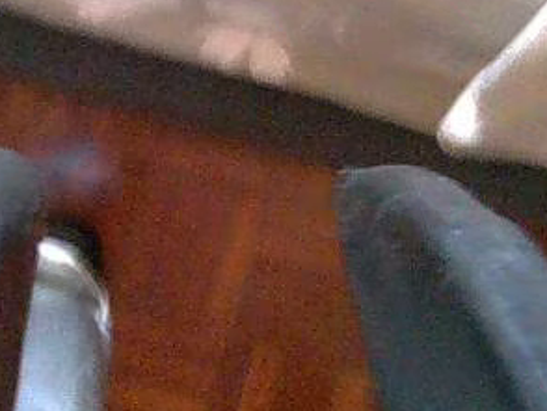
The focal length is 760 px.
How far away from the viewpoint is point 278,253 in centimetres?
69.2

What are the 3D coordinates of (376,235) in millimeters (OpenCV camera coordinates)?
(12, 4, 94)

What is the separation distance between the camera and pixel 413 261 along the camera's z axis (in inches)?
3.28

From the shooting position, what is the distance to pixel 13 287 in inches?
2.91

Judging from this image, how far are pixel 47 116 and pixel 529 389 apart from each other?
616 millimetres

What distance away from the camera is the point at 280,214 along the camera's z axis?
0.687 m

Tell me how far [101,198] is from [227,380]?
0.207 m

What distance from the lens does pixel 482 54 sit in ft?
0.902

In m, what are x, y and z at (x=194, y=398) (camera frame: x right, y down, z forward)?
(-0.076, 0.180, 0.702)

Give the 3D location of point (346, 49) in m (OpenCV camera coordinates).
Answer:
(0.028, -0.061, 0.291)

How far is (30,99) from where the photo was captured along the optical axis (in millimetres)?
631

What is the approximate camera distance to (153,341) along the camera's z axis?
68.2 cm

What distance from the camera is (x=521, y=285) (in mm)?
72

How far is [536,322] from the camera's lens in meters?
0.068

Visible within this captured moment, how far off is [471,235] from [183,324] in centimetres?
62.4
